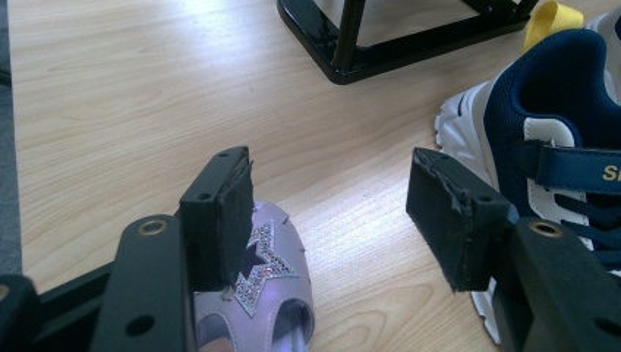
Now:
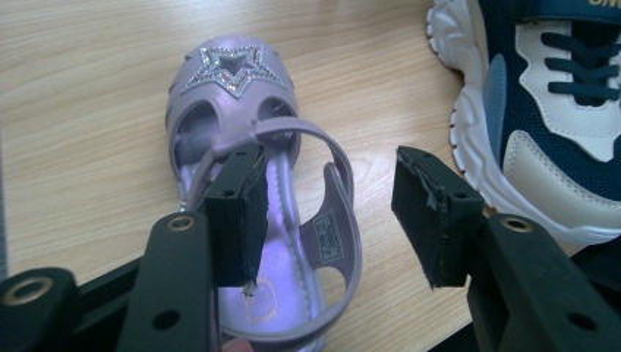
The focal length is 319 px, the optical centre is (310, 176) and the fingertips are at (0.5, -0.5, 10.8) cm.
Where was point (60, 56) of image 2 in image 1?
[81, 216]
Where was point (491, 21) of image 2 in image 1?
[500, 165]
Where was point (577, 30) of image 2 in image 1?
[592, 196]
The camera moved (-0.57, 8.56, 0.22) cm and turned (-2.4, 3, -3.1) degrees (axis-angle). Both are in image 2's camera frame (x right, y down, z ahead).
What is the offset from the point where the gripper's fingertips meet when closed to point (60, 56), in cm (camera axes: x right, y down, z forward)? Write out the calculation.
In image 1: (81, 216)
Lens distortion: small
Without the rotation = (81, 216) rotated by (2.4, -3, 3.1) degrees = (54, 191)
Parallax in y = 191 − 56 = 135 px
Pixels from centre = 191 − 176 = 15 px
Depth = (focal length × move down − pixels from centre × move ahead) / parallax = (319 × 8.56 − 15 × 0.22) / 135 = (2730.64 − 3.3) / 135 = 2727.34 / 135 = 20.2 cm
Right of the camera ≈ -16.0 cm
Down from the camera ≈ -7.7 cm
From the fingertips = (right, down, depth) − fingertips = (-16.0, -7.7, 20.2) − (0.5, -0.5, 10.8) = (-16.5, -7.2, 9.4) cm
If I closed now, would that point be between the fingertips? no
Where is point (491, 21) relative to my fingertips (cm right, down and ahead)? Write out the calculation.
In image 1: (500, 165)
Lens distortion: small
Without the rotation = (500, 165) rotated by (2.4, -3, 3.1) degrees = (479, 162)
Parallax in y = 162 − 21 = 141 px
Pixels from centre = 162 − 176 = -14 px
Depth = (focal length × move down − pixels from centre × move ahead) / parallax = (319 × 8.56 − (-14) × 0.22) / 141 = (2730.64 − (-3.08)) / 141 = 2733.72 / 141 = 19.4 cm
Right of the camera = (x − centre x) × depth / focal length = (491 − 310) × 19.4 / 319 = 11.0 cm
Down from the camera = (y − centre y) × depth / focal length = (21 − 176) × 19.4 / 319 = -9.4 cm
From the fingertips = (right, down, depth) − fingertips = (11.0, -9.4, 19.4) − (0.5, -0.5, 10.8) = (10.5, -8.9, 8.6) cm
If I closed now, would that point be between the fingertips? no
